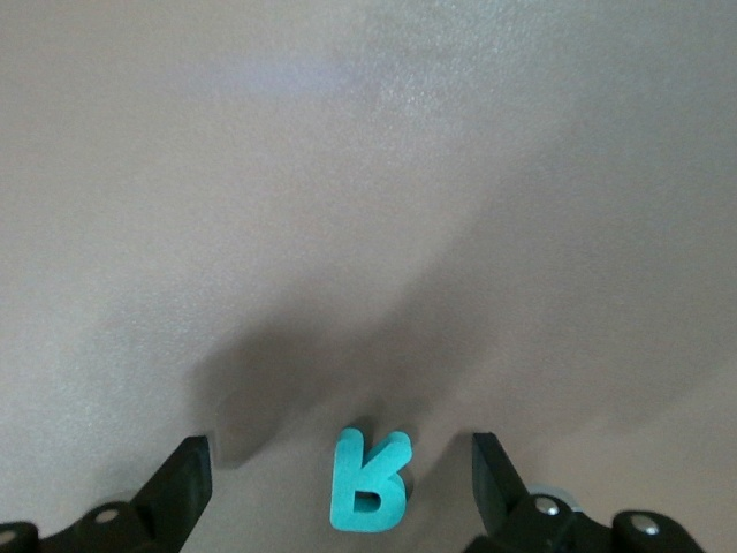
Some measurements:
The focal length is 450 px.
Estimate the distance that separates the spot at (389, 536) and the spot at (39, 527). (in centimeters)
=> 12.6 centimeters
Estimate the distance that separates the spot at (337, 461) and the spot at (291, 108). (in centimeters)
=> 11.4 centimeters
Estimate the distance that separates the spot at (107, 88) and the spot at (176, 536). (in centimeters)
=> 13.4 centimeters
